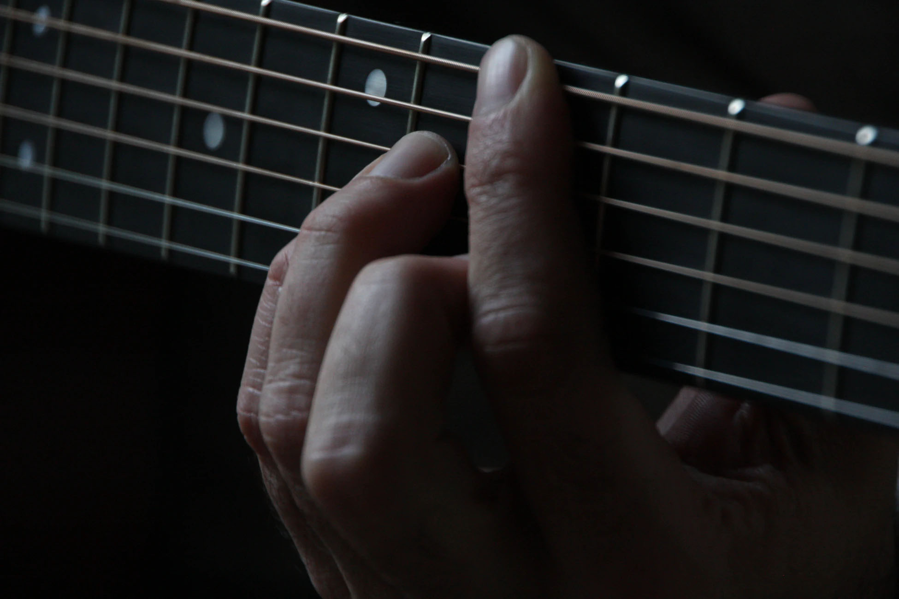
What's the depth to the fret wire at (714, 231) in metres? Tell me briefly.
Somewhere near 0.195 m.
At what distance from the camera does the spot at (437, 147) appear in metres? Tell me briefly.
Depth: 0.211 m.
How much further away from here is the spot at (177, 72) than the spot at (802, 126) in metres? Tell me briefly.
Roughly 0.058 m farther from the camera.
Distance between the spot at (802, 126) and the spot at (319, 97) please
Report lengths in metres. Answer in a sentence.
The distance is about 0.088 m.
